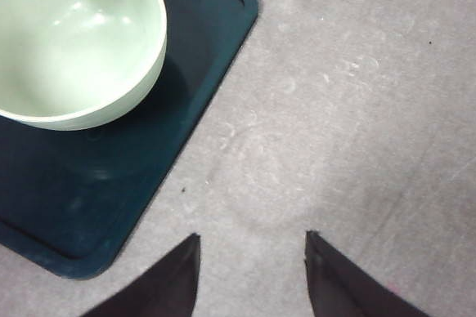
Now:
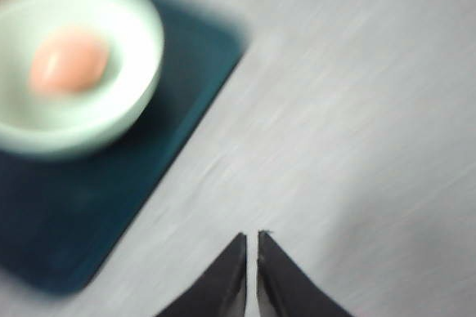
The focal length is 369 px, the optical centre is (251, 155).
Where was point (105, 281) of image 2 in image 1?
[126, 263]
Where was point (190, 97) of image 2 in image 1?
[203, 66]
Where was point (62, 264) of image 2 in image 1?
[81, 247]
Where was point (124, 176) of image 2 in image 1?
[139, 153]
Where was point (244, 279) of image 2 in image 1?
on the gripper
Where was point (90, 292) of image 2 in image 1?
[112, 275]
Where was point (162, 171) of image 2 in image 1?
[178, 146]
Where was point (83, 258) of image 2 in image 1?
[102, 241]
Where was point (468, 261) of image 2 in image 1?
out of view
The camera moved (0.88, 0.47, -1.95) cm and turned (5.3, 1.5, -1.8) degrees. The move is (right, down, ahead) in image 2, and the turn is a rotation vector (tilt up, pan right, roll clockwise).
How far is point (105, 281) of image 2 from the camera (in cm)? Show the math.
Match in image 1: (126, 263)
Lens distortion: small
Without the rotation = (126, 263) rotated by (-5.3, -1.5, 1.8) degrees = (107, 298)
Shift in y = 298 − 281 = 17 px
Pixels from centre = 298 − 155 = 143 px
Depth = (focal length × move down − pixels from centre × move ahead) / shift = (369 × 0.47 − 143 × (-1.95)) / 17 = (173.43 − (-278.85)) / 17 = 452.28 / 17 = 26.6 cm
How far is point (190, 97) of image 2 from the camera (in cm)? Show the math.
Match in image 1: (203, 66)
Lens distortion: small
Without the rotation = (203, 66) rotated by (-5.3, -1.5, 1.8) degrees = (196, 100)
Shift in x = 196 − 190 = 6 px, too small to triangulate
Depth ≈ 33.3 cm
